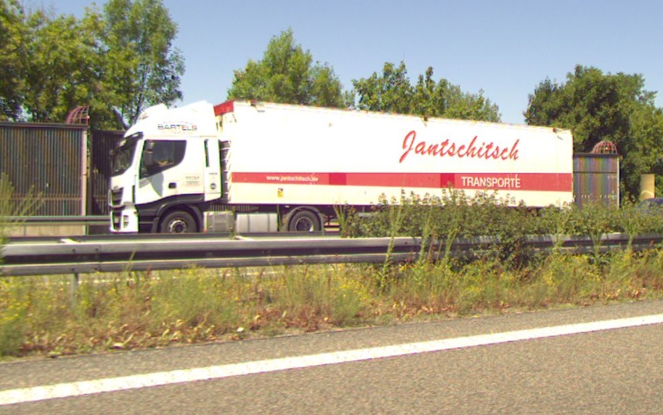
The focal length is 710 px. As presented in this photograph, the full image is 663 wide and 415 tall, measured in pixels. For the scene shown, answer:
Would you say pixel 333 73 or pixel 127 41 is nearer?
pixel 127 41

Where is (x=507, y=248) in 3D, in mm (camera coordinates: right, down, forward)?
(2460, 547, 9865)

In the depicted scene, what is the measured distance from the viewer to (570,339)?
662cm

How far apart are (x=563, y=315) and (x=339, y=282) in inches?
98.6

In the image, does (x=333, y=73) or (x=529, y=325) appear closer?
(x=529, y=325)

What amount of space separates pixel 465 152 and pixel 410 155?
2.29 metres

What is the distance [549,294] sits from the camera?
29.1 ft

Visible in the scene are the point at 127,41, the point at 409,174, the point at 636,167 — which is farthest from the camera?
the point at 636,167

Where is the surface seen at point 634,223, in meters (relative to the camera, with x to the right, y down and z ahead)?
(4.81, 0.24, 11.20)

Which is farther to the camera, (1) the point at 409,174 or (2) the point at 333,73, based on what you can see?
(2) the point at 333,73

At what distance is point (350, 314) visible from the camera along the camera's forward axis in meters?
7.43

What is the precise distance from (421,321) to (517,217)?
3422mm

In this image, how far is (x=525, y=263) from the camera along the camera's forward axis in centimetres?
998

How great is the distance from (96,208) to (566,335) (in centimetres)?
2391

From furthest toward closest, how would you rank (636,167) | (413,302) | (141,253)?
(636,167), (413,302), (141,253)

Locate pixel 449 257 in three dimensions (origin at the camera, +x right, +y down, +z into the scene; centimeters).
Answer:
(156, 64, 943)

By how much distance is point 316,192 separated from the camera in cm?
2173

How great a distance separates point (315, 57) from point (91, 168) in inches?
442

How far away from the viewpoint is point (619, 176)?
4464 centimetres

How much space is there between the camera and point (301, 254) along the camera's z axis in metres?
8.54

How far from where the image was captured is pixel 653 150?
47.6 meters

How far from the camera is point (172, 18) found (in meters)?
30.9

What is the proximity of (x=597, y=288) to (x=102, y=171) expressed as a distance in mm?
22146
